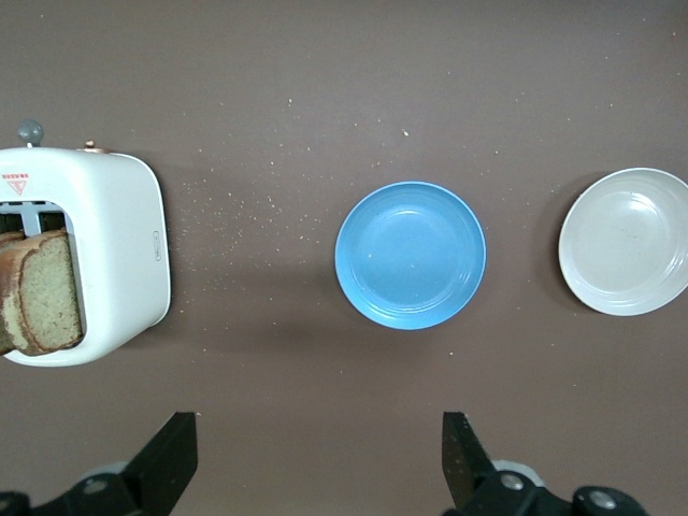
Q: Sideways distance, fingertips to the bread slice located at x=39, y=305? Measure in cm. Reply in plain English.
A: Seen from the wrist camera, the bread slice located at x=39, y=305 is offset from the fingertips by 26.4 centimeters left.
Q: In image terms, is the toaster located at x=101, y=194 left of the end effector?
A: yes
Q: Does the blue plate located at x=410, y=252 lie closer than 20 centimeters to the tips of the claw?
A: no
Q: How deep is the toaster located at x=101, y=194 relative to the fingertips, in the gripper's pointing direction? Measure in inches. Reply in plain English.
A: Along the tool axis, the toaster located at x=101, y=194 sits beyond the tool tip by 10.2 inches.
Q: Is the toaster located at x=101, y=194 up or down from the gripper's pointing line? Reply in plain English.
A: For pointing at the toaster located at x=101, y=194, the required vertical shift in the gripper frame is up.
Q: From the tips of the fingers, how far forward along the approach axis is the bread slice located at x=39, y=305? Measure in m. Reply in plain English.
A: Depth-wise, along the approach, the bread slice located at x=39, y=305 lies in front of the fingers by 0.203 meters.
